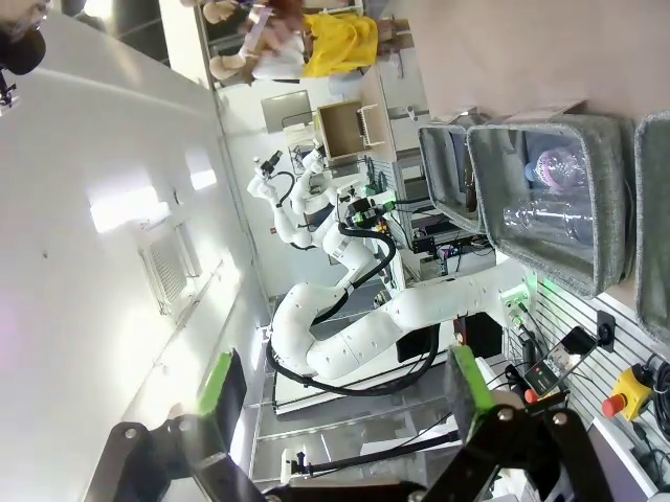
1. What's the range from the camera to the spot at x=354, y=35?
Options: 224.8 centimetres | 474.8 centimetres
224.8 centimetres
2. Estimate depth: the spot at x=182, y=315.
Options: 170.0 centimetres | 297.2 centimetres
297.2 centimetres
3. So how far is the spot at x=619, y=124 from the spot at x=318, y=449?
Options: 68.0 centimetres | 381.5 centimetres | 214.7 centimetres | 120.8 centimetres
381.5 centimetres
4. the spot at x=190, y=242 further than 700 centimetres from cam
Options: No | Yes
No
